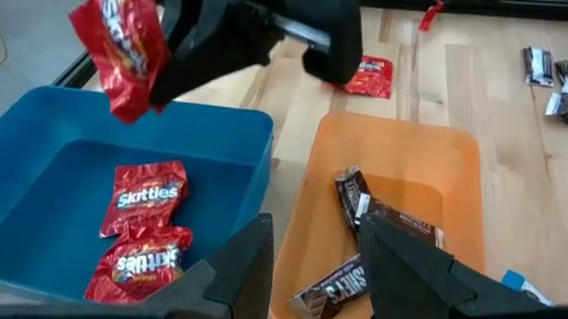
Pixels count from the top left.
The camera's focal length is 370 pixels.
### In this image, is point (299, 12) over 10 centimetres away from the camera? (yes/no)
yes

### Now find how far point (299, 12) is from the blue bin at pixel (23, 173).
32.7 centimetres

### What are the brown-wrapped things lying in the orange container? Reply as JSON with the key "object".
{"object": "wrapped candy bars"}

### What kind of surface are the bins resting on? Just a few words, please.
A light wooden tabletop

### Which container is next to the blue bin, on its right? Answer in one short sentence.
The orange bin is to the right of the blue bin.

